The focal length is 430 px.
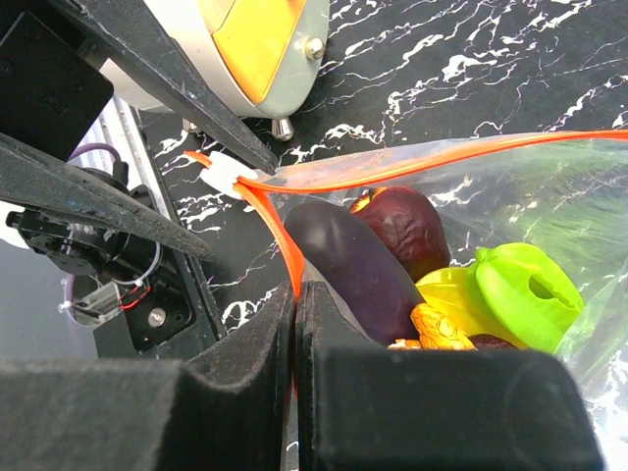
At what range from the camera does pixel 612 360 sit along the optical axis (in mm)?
310

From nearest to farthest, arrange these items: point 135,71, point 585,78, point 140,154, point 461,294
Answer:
point 135,71
point 461,294
point 585,78
point 140,154

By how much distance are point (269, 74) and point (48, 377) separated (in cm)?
39.4

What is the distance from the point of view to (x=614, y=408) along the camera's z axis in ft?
0.975

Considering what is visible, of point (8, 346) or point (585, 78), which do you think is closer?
point (585, 78)

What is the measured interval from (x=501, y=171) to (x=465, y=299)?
7.22 inches

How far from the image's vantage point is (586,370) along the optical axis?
313 mm

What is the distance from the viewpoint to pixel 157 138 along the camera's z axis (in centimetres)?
55.3

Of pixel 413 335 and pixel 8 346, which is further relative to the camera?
pixel 8 346

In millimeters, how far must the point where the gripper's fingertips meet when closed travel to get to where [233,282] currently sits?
294

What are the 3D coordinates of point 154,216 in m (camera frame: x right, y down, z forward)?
(-0.055, -0.007, 0.148)

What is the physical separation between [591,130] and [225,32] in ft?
1.109

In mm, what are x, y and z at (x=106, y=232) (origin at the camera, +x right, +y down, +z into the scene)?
(-178, -3, 368)

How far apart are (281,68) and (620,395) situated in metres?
0.393

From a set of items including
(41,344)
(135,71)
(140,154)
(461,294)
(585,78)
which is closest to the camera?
(135,71)

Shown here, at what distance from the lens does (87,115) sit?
0.172 metres

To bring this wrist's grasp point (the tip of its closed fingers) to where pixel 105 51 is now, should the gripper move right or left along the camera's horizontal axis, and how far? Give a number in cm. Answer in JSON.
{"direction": "left", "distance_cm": 6.3}

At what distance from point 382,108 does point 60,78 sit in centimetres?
36.6

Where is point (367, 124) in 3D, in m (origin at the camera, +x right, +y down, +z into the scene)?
(0.059, -0.122, 0.466)

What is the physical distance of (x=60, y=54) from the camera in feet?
0.493

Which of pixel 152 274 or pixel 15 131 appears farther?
pixel 152 274

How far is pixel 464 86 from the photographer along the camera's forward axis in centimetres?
45.0

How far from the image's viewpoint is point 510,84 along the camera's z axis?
0.435m

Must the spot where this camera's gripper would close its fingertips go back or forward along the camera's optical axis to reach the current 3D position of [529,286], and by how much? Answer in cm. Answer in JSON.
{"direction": "forward", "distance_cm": 11.0}

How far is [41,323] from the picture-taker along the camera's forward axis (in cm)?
48.1

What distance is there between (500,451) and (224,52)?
1.176 feet

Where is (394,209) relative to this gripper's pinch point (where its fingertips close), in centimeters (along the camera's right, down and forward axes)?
(5.2, -3.4, 9.4)
